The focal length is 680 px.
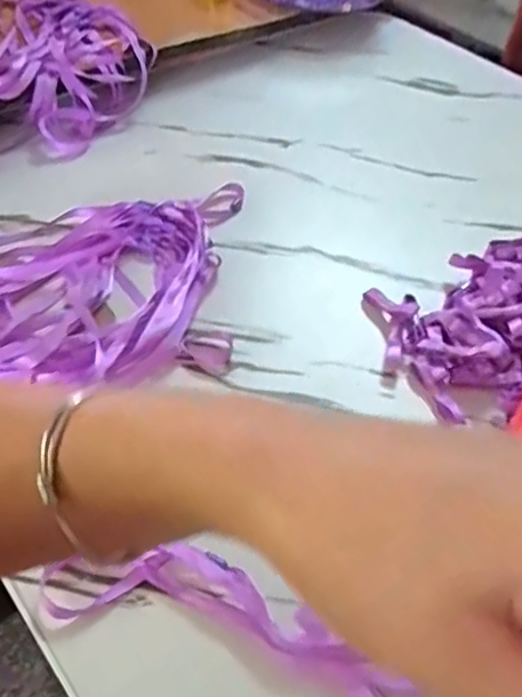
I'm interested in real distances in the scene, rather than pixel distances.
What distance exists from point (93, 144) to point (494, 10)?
1757mm

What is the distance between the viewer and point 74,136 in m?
0.756

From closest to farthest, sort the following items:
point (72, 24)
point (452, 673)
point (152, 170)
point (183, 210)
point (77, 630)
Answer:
1. point (452, 673)
2. point (77, 630)
3. point (183, 210)
4. point (152, 170)
5. point (72, 24)

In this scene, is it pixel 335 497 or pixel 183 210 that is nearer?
pixel 335 497

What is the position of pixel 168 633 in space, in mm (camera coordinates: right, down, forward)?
(-52, 159, 365)

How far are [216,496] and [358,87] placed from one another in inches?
32.33

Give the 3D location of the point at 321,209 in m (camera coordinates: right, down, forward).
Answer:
(0.059, -0.134, 0.683)

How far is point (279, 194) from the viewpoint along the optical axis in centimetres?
68.8

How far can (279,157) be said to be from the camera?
0.743m

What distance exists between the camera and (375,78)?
35.47 inches

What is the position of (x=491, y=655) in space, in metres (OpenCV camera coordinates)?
(0.047, 0.062, 0.133)

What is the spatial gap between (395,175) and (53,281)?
37.2 cm

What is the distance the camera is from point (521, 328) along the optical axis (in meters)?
0.523

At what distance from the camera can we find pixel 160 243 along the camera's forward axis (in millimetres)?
609

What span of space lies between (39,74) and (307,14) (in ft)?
1.339

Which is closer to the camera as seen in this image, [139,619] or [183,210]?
[139,619]

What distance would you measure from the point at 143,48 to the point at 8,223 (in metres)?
0.314

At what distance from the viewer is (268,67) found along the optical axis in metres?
0.897

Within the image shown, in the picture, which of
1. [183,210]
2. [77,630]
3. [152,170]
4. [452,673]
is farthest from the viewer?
[152,170]

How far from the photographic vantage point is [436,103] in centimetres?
86.3

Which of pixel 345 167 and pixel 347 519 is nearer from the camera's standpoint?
pixel 347 519

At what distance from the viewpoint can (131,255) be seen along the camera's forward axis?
60.4cm

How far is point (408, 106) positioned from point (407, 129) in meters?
0.050
